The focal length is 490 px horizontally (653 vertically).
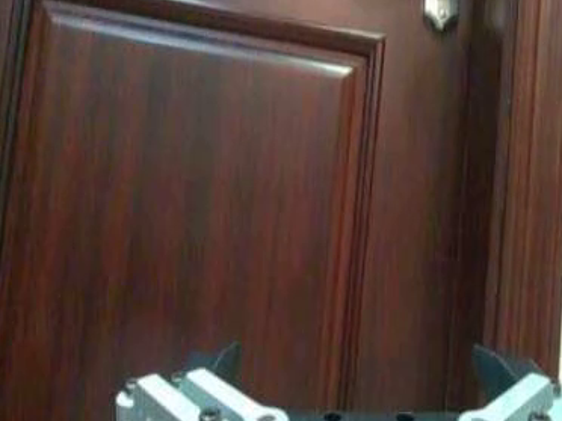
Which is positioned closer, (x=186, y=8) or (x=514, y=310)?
(x=514, y=310)

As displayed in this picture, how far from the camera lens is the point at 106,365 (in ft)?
1.987

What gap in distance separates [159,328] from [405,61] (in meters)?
0.393

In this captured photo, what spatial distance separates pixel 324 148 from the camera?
0.611m

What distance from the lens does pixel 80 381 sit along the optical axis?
0.605 meters

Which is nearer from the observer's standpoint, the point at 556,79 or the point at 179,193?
the point at 556,79

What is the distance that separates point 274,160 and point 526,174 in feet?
0.959

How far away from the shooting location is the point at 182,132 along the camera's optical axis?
2.014 feet

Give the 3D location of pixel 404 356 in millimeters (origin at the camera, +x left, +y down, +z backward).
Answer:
(-155, 136, -598)

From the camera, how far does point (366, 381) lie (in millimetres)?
598

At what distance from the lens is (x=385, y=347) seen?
599 millimetres

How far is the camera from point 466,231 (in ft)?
1.878

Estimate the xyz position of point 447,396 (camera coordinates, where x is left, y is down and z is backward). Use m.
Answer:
(-0.205, 0.170, -0.583)

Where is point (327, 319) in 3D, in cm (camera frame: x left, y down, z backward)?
(-5.9, 9.9, -60.3)

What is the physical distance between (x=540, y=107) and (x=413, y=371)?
27.8cm

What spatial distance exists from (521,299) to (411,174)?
18.2cm

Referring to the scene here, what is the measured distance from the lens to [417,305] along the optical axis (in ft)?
1.968

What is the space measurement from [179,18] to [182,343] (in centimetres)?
29.8

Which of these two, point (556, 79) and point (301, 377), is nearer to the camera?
point (556, 79)

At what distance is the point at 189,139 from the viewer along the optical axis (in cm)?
61.3

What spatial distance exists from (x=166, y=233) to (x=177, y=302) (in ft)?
0.210
